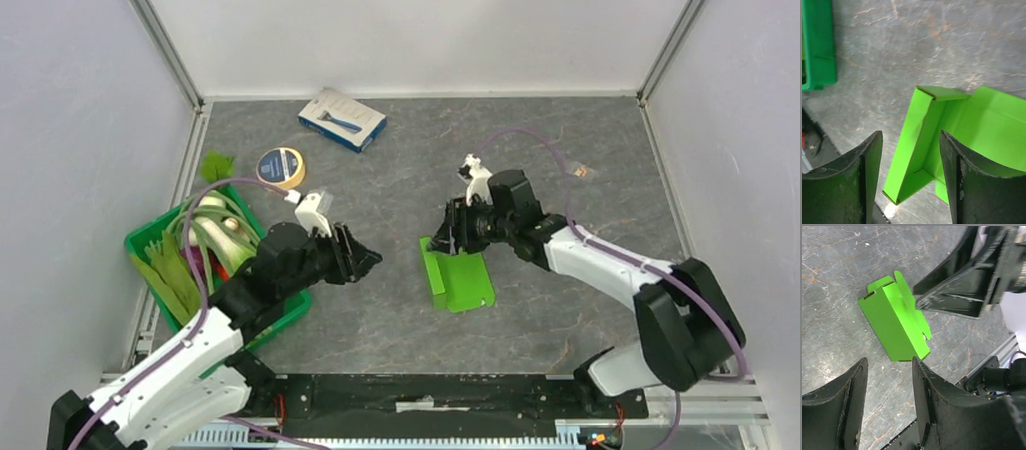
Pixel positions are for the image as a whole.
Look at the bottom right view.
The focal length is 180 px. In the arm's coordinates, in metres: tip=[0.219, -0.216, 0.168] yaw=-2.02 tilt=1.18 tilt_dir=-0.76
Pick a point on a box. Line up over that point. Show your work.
Box: pixel (896, 321)
Where the gripper would land: (829, 369)
Gap right in the image ≈ 0.073 m
Gap up in the image ≈ 0.068 m
Image right, in the arm's axes = (cos(yaw), sin(yaw)) = (cos(-2.02), sin(-2.02)) = (-0.434, -0.901)
Image up, in the arm's axes = (-sin(yaw), cos(yaw)) = (0.901, -0.434)
Move = gap right × image right + gap up × image up = 0.073 × (-0.434, -0.901) + 0.068 × (0.901, -0.434) = (0.030, -0.095) m
Goal = tip + move = (0.219, -0.216) + (0.030, -0.095) = (0.249, -0.311) m
Length of the move = √(0.030² + (-0.095)²) = 0.100 m
Lined up already (within 0.02 m)? 0.100 ≥ 0.02, so no
